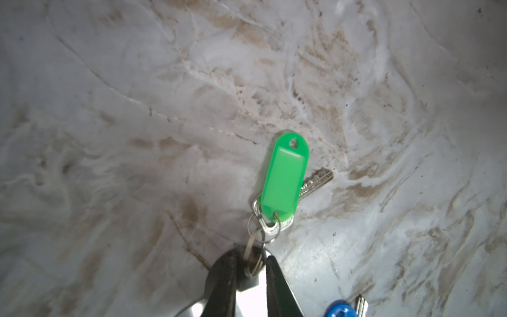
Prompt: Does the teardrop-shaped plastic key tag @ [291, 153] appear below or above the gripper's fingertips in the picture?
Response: Above

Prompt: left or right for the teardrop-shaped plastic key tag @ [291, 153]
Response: Right

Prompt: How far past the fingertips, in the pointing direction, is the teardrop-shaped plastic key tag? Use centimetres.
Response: 3.2 cm

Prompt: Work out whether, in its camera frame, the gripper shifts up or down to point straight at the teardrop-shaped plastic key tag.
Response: Up

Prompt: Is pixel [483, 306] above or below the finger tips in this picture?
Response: Below

